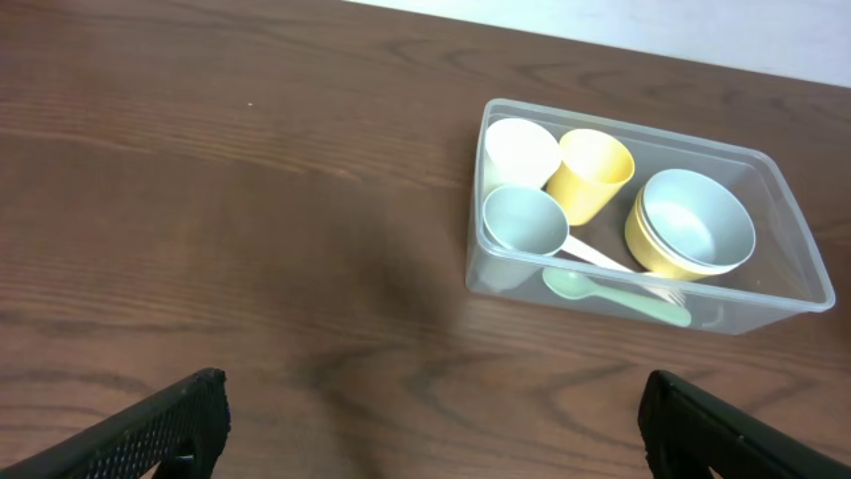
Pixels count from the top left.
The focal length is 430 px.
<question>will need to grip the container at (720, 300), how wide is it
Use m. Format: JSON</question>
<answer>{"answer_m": 0.196}</answer>
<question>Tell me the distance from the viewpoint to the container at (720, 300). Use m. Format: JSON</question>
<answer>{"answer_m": 0.367}</answer>
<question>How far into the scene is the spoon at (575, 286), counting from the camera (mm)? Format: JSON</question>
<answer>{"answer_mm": 383}</answer>
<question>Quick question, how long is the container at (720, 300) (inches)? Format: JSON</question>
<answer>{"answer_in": 12.7}</answer>
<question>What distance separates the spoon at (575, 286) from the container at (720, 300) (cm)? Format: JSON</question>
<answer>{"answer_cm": 12.1}</answer>
